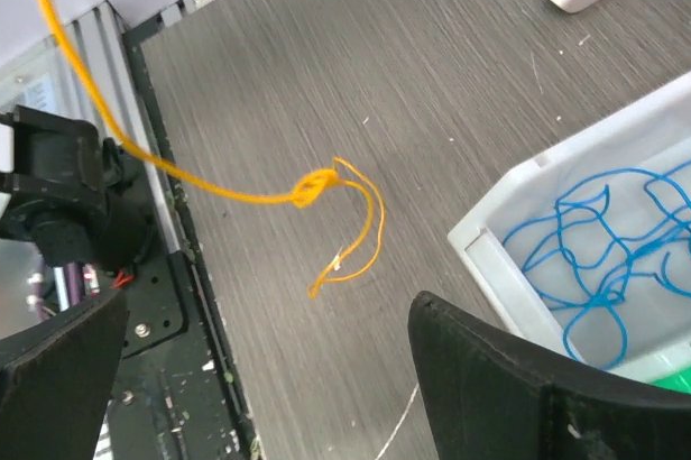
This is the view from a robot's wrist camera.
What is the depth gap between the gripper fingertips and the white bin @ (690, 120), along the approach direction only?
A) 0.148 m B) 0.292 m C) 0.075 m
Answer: A
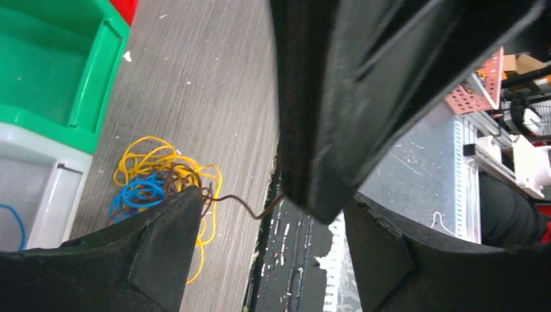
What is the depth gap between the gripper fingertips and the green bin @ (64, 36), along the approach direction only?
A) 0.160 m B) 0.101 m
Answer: A
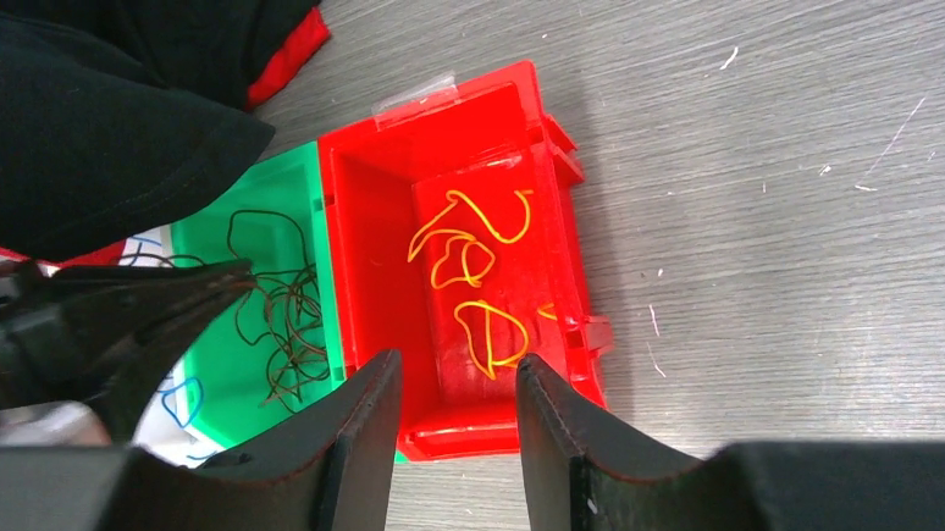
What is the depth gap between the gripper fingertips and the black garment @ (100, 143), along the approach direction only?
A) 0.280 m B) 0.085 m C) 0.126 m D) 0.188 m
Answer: B
